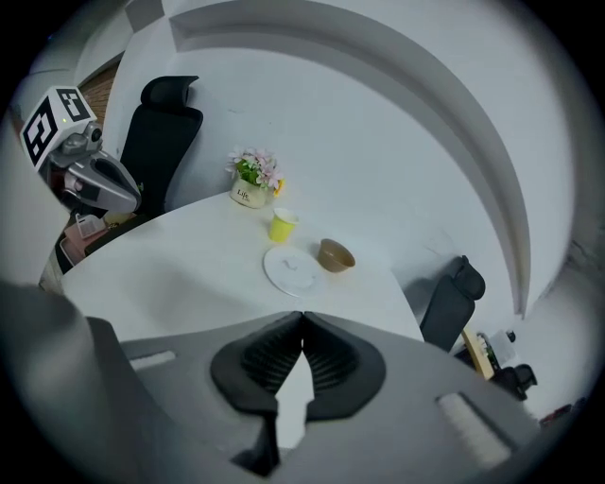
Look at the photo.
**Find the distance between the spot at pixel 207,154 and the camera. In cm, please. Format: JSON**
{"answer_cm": 49}

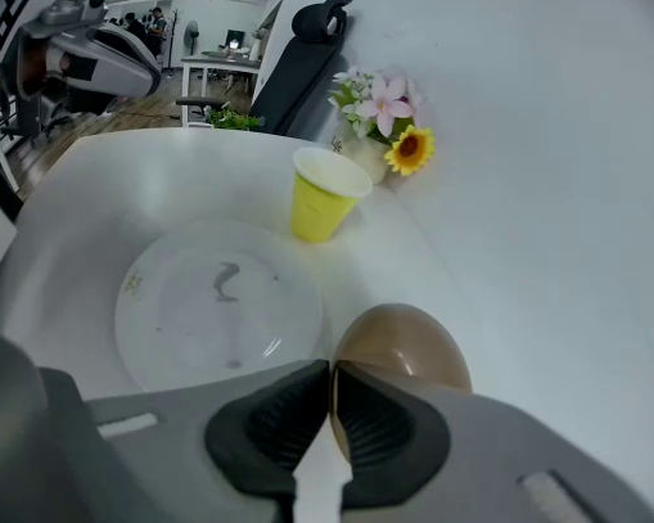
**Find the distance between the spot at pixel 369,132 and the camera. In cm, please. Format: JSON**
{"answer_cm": 26}

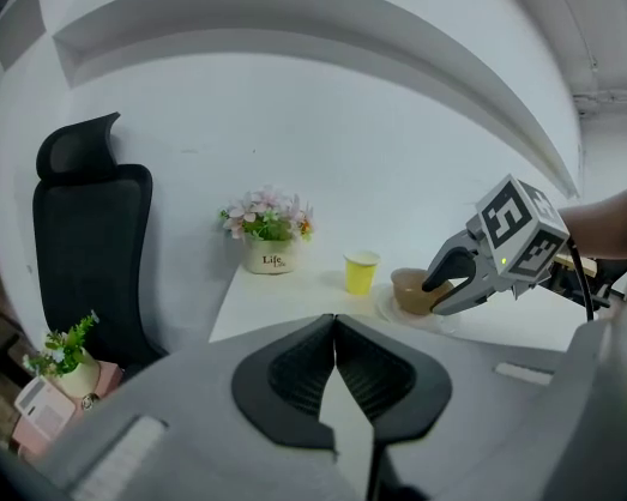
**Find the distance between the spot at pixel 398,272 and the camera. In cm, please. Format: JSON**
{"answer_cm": 31}

